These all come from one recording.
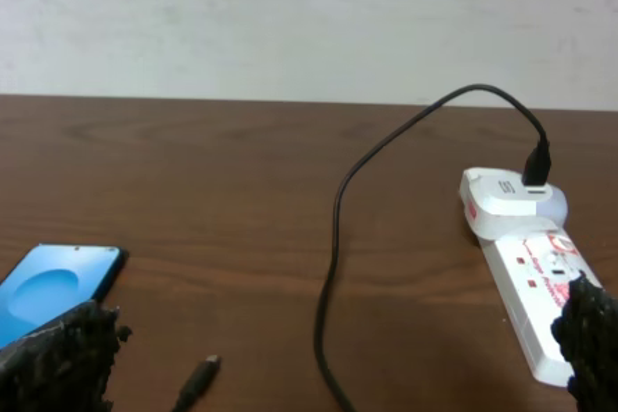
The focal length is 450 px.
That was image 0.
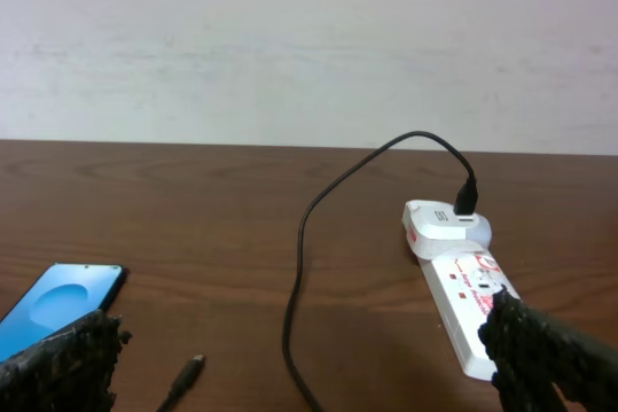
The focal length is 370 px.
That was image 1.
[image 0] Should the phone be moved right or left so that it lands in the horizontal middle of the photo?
right
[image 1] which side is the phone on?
left
